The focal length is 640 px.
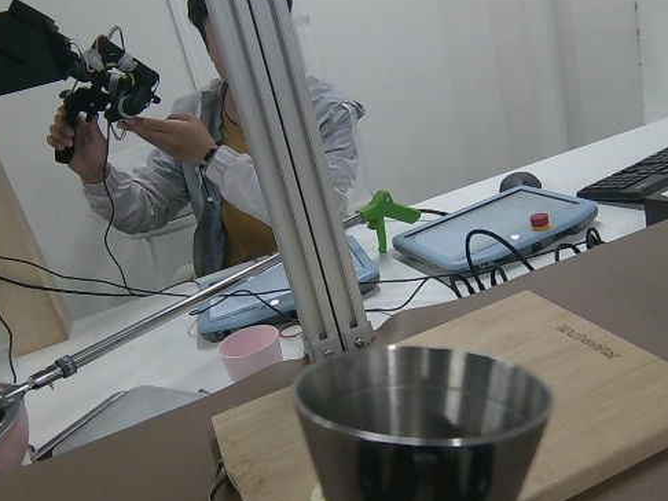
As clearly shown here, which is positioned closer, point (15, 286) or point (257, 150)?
point (257, 150)

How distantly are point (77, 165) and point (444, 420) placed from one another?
123.4cm

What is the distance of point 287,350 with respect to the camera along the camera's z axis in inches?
34.85

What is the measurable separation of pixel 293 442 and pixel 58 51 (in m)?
0.851

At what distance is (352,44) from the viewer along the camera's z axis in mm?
2546

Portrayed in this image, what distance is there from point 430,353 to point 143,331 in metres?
0.773

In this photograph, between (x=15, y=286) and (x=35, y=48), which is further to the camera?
(x=15, y=286)

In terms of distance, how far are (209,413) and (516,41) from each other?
2393 mm

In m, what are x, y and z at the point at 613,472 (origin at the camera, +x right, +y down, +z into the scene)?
(0.179, 0.142, 0.397)

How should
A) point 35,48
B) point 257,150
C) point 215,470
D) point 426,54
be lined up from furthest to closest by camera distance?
point 426,54
point 35,48
point 257,150
point 215,470

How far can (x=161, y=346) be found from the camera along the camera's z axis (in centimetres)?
103.5

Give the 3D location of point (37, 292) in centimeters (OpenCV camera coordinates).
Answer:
(-51.2, 7.3, 112.8)

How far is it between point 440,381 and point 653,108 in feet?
7.756

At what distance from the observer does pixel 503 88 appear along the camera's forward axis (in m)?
2.765

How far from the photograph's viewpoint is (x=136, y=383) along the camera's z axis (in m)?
0.929

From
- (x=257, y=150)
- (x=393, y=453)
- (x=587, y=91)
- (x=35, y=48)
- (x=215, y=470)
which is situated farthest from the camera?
(x=587, y=91)

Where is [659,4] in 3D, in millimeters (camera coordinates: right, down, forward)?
(1042, -787, 2025)

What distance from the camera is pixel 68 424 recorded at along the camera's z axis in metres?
0.861

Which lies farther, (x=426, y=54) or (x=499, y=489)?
(x=426, y=54)

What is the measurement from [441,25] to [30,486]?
2464 mm

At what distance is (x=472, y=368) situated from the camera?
0.135 m

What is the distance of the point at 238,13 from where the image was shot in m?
0.528

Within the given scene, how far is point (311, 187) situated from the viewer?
0.578 meters
